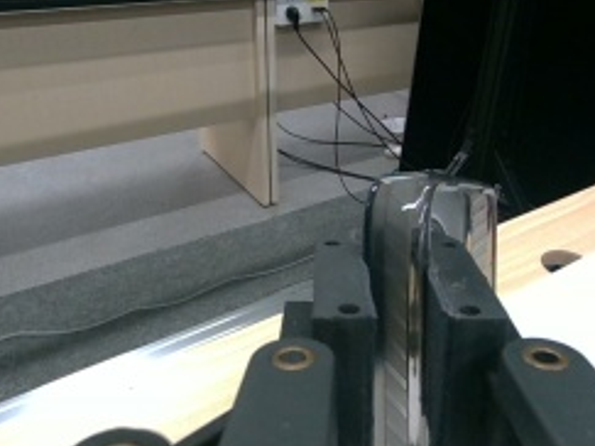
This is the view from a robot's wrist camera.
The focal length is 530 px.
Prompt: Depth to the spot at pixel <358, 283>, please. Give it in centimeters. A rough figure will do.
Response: Looks like 9 centimetres.

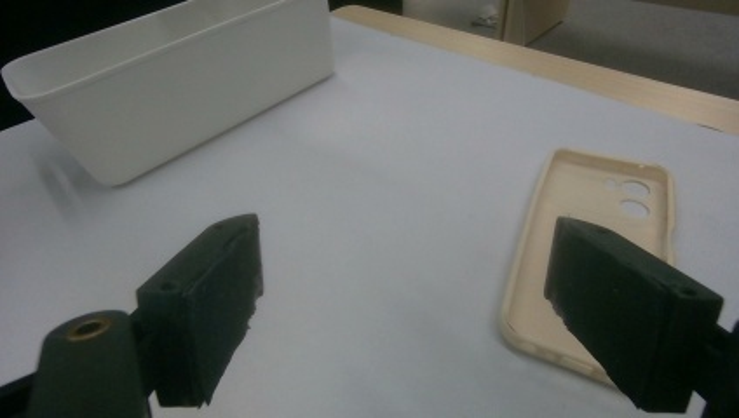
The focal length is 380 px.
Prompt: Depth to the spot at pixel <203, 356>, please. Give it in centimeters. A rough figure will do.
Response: Looks like 7 centimetres.

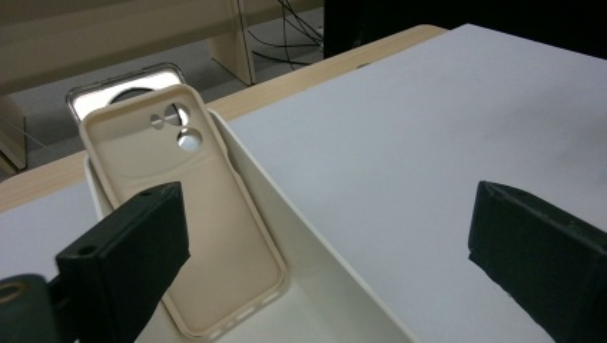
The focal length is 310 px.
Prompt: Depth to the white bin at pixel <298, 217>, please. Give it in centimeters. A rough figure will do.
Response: Looks like 17 centimetres.

